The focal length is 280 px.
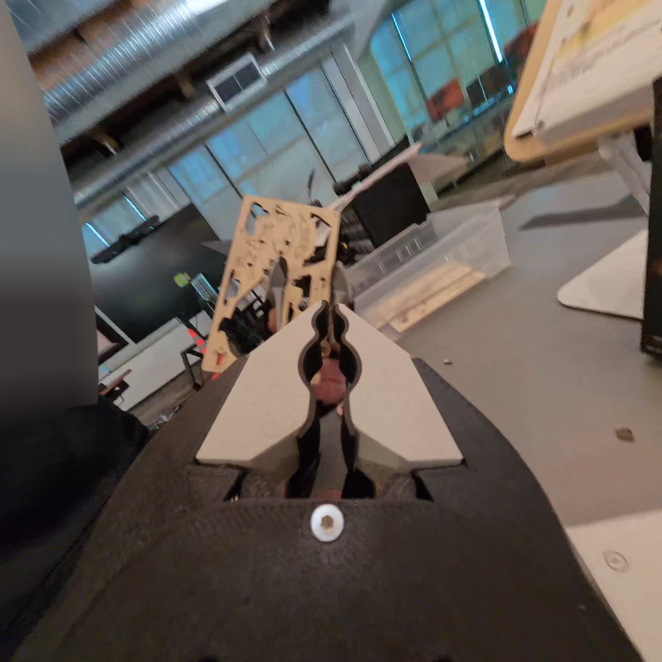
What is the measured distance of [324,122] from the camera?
464.5 centimetres

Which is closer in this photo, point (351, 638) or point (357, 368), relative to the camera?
point (351, 638)

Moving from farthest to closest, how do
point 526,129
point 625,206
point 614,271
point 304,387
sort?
1. point 625,206
2. point 614,271
3. point 526,129
4. point 304,387

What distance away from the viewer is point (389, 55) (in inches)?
170.86

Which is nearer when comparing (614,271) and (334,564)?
(334,564)

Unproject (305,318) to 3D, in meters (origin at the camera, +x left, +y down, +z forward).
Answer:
(0.011, -0.005, 0.116)

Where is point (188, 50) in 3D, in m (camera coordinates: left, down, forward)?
(1.314, -2.588, 2.560)

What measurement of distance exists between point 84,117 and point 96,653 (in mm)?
3868

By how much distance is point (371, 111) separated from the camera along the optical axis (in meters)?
4.446

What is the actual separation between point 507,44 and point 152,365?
7.277 m

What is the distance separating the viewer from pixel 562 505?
0.173m

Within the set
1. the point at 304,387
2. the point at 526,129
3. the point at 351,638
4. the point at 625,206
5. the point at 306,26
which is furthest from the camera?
the point at 306,26

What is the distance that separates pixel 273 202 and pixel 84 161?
16.442ft

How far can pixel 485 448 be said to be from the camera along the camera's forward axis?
0.218ft

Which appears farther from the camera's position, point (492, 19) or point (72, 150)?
point (492, 19)

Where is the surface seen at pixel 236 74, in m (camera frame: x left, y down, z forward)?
(1.207, -3.257, 3.529)

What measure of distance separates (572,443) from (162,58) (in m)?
3.786

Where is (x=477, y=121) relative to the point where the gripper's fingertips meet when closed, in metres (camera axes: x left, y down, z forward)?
(-2.379, -3.383, 4.352)

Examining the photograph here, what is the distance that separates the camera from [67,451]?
214mm

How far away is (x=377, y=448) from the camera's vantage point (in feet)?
0.220

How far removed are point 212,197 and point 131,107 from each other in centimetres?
143.5

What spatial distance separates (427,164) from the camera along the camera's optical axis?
676 millimetres

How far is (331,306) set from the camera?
0.798ft

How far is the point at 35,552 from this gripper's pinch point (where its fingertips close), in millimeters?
233

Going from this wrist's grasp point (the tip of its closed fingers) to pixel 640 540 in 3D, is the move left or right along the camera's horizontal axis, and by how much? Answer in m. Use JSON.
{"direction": "right", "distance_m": 0.119}

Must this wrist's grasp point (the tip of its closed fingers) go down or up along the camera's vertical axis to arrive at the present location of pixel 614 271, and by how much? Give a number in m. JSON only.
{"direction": "up", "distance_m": 0.049}

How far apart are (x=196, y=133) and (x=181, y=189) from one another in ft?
2.965
